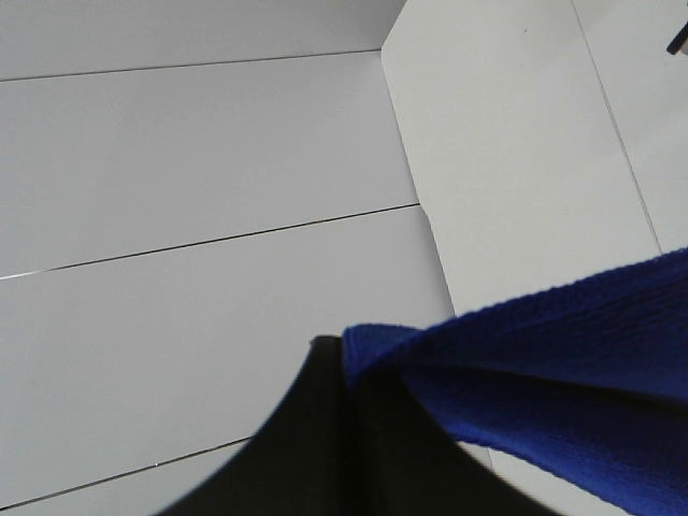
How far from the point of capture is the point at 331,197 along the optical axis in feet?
3.822

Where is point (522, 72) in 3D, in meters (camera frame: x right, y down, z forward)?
(0.269, -0.241, 0.795)

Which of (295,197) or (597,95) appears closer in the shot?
(597,95)

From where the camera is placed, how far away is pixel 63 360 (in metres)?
0.966

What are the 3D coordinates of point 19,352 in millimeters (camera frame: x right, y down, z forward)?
(-572, 208, 951)

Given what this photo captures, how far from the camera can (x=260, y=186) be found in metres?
1.135

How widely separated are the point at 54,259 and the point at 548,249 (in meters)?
0.877

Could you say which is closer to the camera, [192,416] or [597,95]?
[597,95]

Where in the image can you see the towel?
(558, 355)

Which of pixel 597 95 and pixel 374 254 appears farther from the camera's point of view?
pixel 374 254

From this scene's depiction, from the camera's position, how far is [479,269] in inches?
39.96

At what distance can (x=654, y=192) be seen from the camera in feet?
2.048

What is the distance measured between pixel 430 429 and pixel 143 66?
1.201 metres

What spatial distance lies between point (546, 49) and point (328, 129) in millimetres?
561

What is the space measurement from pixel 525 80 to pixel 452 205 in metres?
0.325

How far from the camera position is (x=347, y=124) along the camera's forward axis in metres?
1.219

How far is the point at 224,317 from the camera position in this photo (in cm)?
105.3

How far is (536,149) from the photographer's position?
0.797 meters
